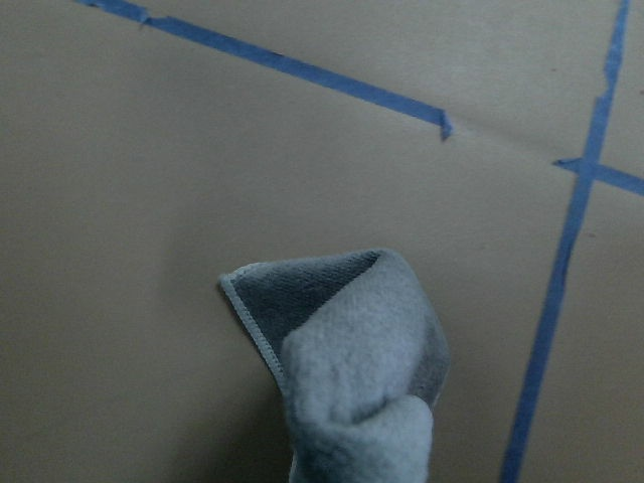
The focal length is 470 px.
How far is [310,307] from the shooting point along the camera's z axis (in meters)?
0.244

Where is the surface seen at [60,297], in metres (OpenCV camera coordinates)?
(-0.138, 0.030, 0.244)

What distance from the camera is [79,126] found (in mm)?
256

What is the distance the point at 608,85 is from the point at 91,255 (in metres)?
0.309

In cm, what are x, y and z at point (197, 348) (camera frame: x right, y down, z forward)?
(-6.6, 5.7, 24.3)

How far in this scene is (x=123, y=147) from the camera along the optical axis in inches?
10.07

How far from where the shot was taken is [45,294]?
0.799 ft

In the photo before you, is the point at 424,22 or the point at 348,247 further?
the point at 424,22

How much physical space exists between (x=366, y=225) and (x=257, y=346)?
3.44 inches

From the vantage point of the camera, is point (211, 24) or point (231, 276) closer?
point (231, 276)

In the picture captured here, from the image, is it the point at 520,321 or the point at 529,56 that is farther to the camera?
the point at 529,56

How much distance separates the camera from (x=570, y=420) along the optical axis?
0.809 ft

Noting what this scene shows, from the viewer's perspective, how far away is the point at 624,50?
10.93 inches

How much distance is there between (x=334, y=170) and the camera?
25.9 cm

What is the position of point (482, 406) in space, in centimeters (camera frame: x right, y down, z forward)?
(8.4, 8.8, 24.6)

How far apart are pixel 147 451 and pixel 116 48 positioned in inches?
8.62

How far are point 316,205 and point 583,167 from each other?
0.154m

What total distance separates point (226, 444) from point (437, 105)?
0.217 m

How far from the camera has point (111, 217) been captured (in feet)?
0.821

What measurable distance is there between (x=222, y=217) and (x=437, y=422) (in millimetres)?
157

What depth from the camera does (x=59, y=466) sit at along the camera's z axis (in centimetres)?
23.2
